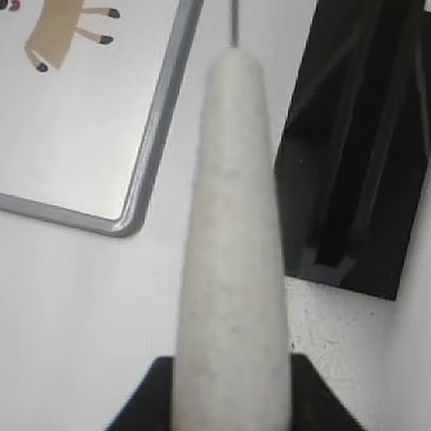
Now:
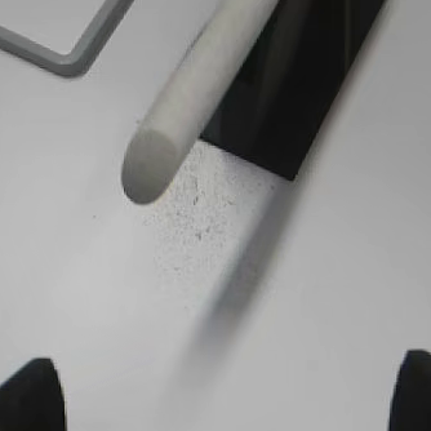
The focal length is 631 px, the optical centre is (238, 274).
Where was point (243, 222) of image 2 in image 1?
[349, 361]
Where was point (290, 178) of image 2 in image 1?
[391, 298]
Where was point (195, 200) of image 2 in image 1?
[292, 347]
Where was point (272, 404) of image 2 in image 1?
out of view
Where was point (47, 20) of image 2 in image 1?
[85, 180]
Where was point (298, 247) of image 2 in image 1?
[417, 376]
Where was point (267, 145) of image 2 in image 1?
[356, 266]
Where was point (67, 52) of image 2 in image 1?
[115, 217]
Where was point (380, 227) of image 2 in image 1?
out of view
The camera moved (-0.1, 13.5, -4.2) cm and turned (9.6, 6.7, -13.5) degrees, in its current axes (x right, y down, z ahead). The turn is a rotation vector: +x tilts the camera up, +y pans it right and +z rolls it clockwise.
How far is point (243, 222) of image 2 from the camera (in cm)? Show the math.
Match in image 1: (349, 361)
Lens distortion: small
With the camera's turn undone = (349, 361) rotated by (-9.6, -6.7, 13.5) degrees = (241, 486)
Shift in y = 486 - 222 = 264 px
Pixels from centre = 486 - 274 = 212 px
Depth = (focal length * move down - pixels from centre * move ahead) / shift = (631 * 13.5 - 212 * (-4.2)) / 264 = (8518.5 - (-890.4)) / 264 = 9408.9 / 264 = 35.6 cm
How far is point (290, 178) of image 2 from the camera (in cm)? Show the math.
Match in image 1: (391, 298)
Lens distortion: small
With the camera's turn undone = (391, 298) rotated by (-9.6, -6.7, 13.5) degrees = (296, 430)
Shift in y = 430 - 178 = 252 px
Pixels from centre = 430 - 274 = 156 px
Depth = (focal length * move down - pixels from centre * move ahead) / shift = (631 * 13.5 - 156 * (-4.2)) / 252 = (8518.5 - (-655.2)) / 252 = 9173.7 / 252 = 36.4 cm
